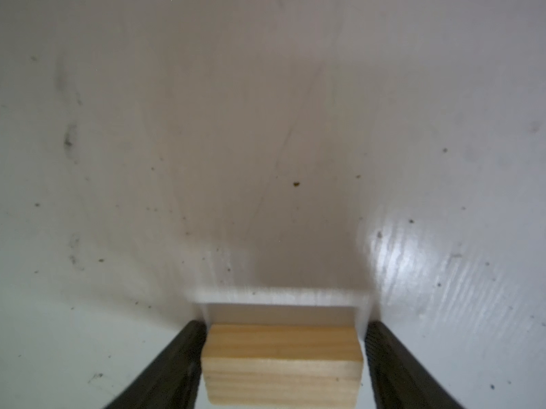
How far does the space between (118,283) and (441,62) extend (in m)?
0.125

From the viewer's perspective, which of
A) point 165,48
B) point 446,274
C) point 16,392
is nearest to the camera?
point 165,48

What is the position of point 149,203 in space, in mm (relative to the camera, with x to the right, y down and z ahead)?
(-40, 0, 77)

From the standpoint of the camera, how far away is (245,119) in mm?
64

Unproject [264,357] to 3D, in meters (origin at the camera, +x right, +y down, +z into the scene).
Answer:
(-0.003, 0.050, 0.081)

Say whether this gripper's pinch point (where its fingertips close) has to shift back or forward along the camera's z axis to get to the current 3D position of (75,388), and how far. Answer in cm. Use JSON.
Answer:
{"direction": "forward", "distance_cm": 3.0}

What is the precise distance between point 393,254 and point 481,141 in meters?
0.041

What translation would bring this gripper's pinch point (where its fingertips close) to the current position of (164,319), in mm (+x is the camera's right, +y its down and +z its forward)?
(-51, -5, 4)

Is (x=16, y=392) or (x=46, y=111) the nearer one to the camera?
(x=46, y=111)

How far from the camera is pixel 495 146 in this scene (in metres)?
0.060

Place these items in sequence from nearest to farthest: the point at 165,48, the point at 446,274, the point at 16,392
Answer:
the point at 165,48
the point at 446,274
the point at 16,392

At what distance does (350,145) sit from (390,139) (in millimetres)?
11

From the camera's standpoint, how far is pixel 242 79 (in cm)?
6.0

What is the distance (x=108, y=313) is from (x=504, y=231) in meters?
0.152

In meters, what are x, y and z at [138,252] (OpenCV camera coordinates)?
(-0.048, 0.016, 0.086)

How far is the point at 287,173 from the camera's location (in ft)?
0.228

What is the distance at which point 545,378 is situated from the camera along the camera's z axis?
9.8 centimetres

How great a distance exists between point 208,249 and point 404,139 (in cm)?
7.1

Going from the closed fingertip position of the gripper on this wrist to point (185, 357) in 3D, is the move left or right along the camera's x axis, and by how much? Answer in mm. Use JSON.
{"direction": "left", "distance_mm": 37}

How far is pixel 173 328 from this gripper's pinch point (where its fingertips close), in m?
0.049

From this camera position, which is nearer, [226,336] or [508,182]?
[508,182]

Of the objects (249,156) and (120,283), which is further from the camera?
(120,283)

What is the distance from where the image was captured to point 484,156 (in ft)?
0.202

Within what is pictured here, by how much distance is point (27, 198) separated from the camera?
8.0 cm

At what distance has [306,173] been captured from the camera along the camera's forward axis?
69 mm

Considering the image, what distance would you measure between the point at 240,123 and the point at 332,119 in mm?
25

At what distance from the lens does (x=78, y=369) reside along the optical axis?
11.8cm
